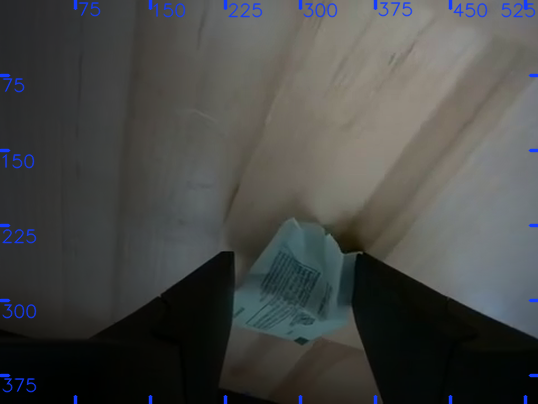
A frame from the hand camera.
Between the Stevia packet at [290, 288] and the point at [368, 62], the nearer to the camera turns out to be the point at [368, 62].
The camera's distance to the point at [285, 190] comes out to 0.087 m.
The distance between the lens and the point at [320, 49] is 0.067 m.
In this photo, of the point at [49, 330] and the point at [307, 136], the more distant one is the point at [49, 330].
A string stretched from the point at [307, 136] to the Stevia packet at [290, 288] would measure 0.037 m.
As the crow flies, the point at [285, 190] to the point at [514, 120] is 0.049 m.
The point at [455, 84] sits 0.069 m from the camera.
